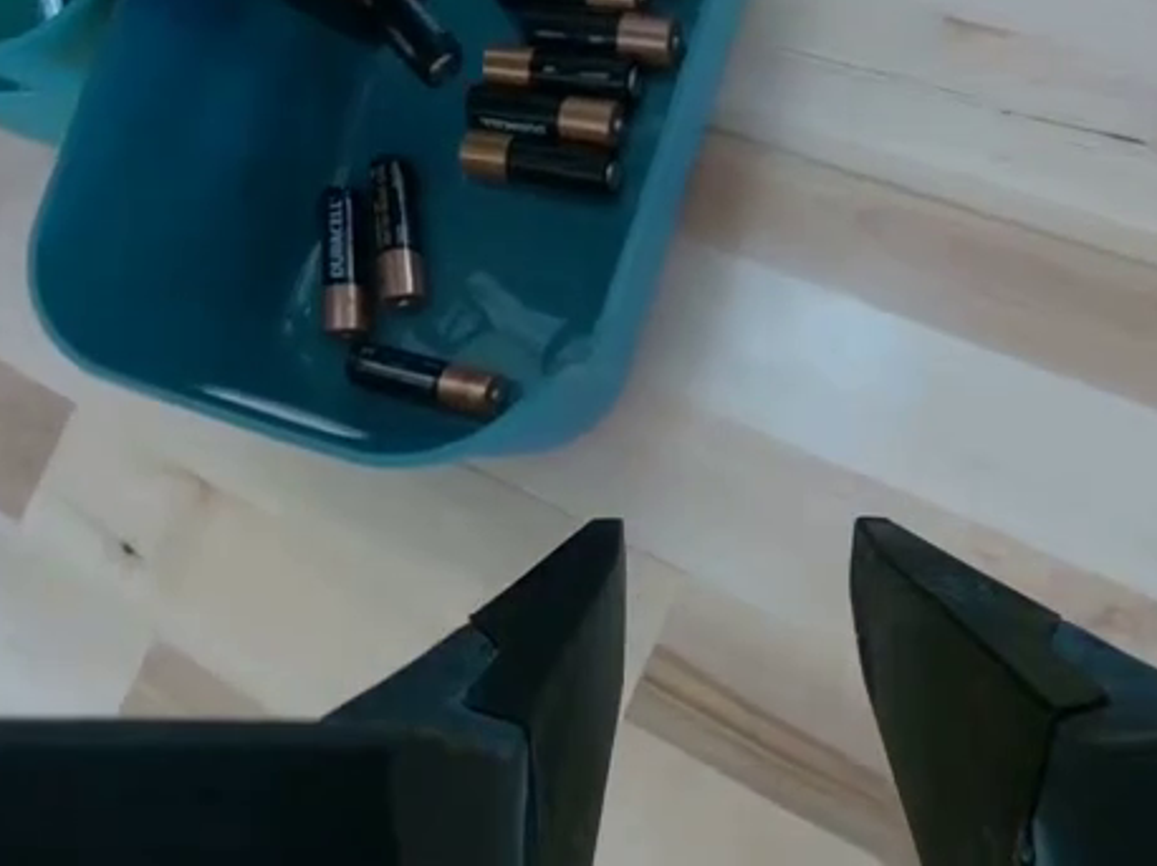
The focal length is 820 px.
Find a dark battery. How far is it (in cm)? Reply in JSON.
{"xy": [557, 71], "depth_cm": 24.5}
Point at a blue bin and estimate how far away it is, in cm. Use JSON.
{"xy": [243, 107], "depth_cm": 24.3}
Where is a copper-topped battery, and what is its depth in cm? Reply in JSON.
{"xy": [524, 112], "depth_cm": 24.7}
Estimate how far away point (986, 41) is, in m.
0.23
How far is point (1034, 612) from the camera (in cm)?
7.6
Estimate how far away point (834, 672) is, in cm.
21.2
